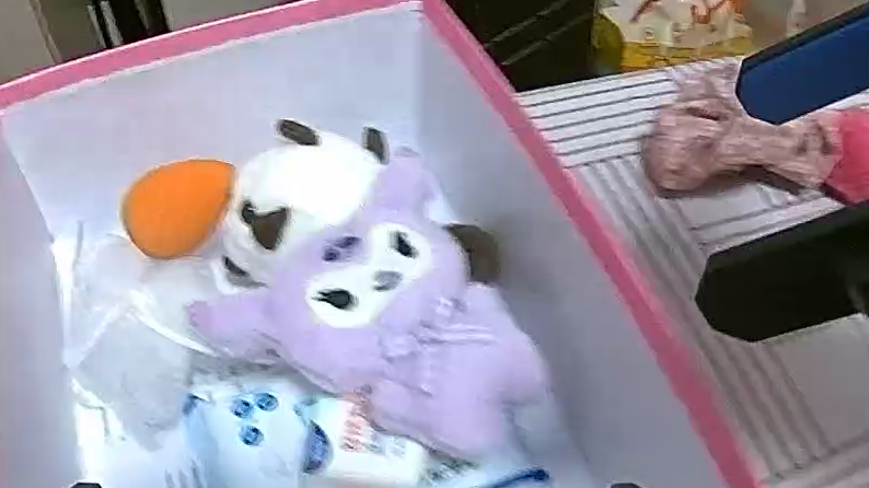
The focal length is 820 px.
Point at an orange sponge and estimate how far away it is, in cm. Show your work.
Pixel: (176, 206)
Opposite edges: (121, 224), (231, 196)
Size in pixels = √((231 − 121)² + (224 − 196)²) = 114 px
True size ≈ 4.8 cm
Depth = focal length × true size / size in pixels = 820 × 4.8 / 114 = 34.5 cm
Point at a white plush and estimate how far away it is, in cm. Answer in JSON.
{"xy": [297, 176], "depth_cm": 32.3}
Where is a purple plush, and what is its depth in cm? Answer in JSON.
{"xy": [395, 329], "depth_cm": 26.9}
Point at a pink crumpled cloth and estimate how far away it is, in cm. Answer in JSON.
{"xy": [723, 138], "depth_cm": 36.1}
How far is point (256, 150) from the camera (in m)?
0.381
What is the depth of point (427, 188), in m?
0.310
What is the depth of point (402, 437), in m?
0.272
